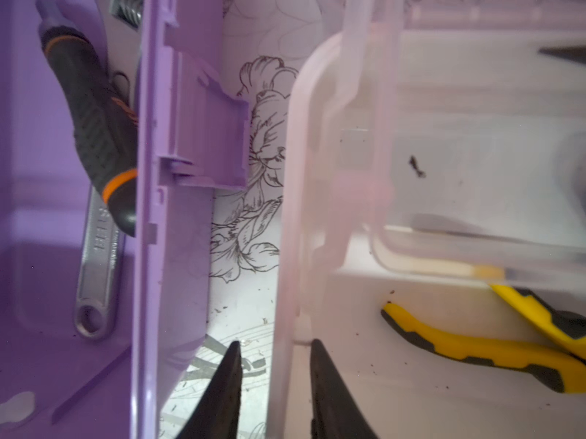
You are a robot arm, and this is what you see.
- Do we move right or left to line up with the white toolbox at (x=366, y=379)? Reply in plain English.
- I'm going with right.
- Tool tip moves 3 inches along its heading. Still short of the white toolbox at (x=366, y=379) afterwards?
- no
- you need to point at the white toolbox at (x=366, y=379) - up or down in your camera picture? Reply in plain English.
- Head down to aim at the white toolbox at (x=366, y=379).
